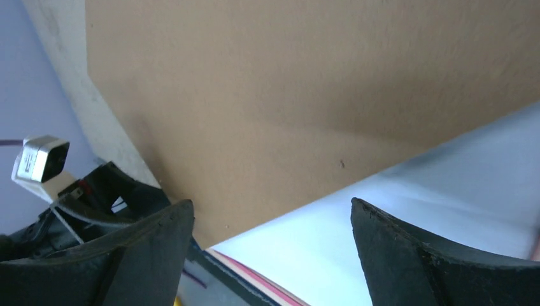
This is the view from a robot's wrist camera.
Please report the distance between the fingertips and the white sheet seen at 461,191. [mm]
100 millimetres

